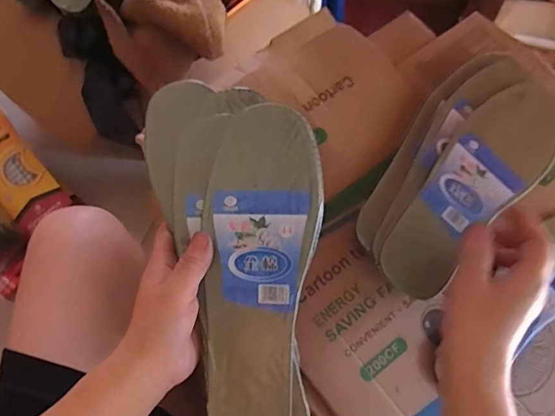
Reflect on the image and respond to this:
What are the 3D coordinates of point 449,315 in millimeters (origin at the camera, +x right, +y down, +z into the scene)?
(126, 82, 366)

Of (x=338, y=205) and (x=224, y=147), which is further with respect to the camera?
(x=338, y=205)

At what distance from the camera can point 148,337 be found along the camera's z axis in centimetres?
31.1

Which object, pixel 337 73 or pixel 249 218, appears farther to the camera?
pixel 337 73

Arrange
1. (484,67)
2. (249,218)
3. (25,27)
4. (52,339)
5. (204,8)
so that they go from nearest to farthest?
(249,218) → (52,339) → (484,67) → (204,8) → (25,27)

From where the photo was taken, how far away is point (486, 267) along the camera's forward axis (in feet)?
1.191

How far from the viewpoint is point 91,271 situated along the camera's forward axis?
47.9 cm

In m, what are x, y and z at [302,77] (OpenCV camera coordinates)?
(0.022, -0.129, 0.481)

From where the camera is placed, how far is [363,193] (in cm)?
46.5

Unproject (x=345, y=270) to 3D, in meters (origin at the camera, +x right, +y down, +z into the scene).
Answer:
(0.062, 0.060, 0.447)

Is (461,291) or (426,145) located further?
(426,145)

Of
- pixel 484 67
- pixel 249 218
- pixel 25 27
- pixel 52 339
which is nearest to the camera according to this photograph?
pixel 249 218

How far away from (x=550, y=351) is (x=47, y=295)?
0.496m

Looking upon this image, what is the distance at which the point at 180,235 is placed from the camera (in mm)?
354

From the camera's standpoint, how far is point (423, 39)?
54.0 cm

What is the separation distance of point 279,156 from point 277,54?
0.546 feet

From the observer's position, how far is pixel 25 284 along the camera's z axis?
45.6cm

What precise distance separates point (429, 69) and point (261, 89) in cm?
19.0

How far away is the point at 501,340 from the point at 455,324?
30mm

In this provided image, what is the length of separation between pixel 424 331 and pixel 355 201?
5.33 inches

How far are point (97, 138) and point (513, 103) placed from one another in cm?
51.8

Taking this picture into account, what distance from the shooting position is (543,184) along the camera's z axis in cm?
51.2

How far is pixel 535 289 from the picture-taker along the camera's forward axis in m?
0.353
